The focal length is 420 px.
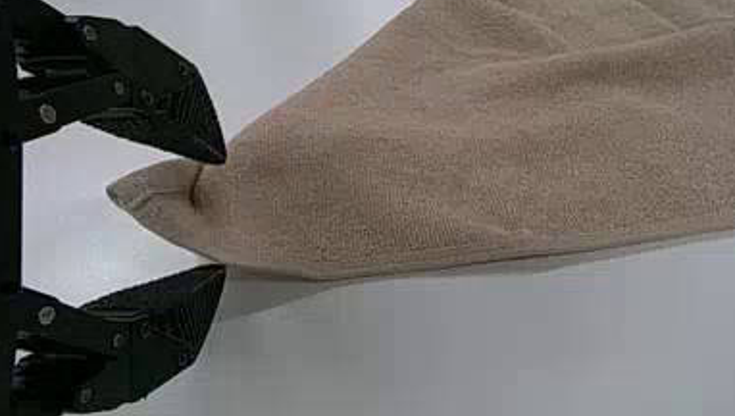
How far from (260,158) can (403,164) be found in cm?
8.3

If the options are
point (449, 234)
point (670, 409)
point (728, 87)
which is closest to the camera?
point (670, 409)

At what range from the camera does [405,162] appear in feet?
0.784

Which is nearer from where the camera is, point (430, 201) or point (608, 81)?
point (430, 201)

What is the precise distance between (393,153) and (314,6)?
22.6 cm

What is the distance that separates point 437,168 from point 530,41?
148mm

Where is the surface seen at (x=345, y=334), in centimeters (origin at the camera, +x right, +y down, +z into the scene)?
(-1.0, 5.8, 19.1)

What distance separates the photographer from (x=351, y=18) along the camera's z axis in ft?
1.218

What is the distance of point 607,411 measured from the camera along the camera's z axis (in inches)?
6.39

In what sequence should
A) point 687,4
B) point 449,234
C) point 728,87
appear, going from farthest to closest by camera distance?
1. point 687,4
2. point 728,87
3. point 449,234

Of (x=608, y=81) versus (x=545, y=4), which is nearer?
(x=608, y=81)

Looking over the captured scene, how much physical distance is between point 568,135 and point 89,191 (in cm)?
29.4

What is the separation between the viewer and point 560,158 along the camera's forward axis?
23.8 cm

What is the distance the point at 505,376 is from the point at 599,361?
0.041 meters

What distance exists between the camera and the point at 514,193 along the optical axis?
22.8 centimetres

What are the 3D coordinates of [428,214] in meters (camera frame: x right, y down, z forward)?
(0.032, 0.004, 0.218)

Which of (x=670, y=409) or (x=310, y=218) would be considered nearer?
(x=670, y=409)

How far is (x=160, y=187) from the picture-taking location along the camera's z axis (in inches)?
8.78

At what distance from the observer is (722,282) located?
7.57 inches

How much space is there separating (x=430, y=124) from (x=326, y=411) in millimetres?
173

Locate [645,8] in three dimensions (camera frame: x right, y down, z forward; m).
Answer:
(0.222, -0.159, 0.329)

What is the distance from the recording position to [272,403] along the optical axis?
0.574 ft

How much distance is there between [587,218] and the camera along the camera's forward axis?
0.707 feet
